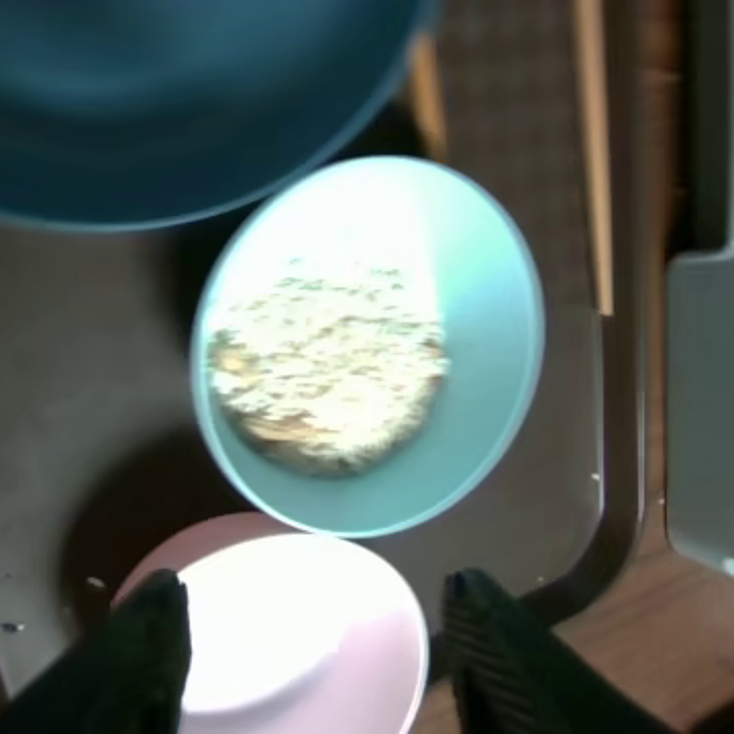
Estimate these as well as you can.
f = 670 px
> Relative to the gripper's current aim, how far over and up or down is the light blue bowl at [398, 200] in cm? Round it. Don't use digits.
Three centimetres to the right and three centimetres up.
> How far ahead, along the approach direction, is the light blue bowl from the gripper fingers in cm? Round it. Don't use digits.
Fifteen centimetres.
